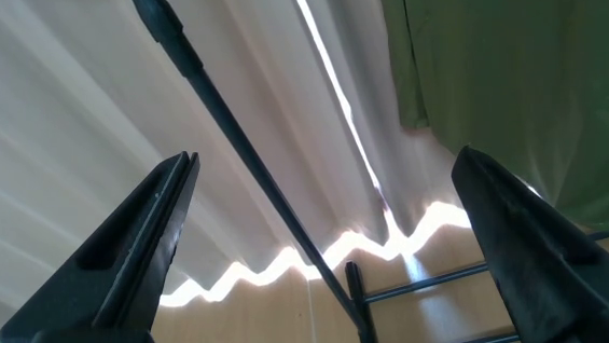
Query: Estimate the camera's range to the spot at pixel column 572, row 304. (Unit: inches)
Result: 3.7 inches
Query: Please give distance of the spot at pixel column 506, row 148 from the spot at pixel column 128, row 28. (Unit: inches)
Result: 24.6 inches
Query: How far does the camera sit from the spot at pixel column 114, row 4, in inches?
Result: 22.2 inches
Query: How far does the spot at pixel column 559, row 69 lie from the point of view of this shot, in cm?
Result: 36.0 centimeters
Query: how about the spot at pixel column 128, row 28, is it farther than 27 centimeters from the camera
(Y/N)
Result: Y
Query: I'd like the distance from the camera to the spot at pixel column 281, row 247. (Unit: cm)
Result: 107.5 centimeters
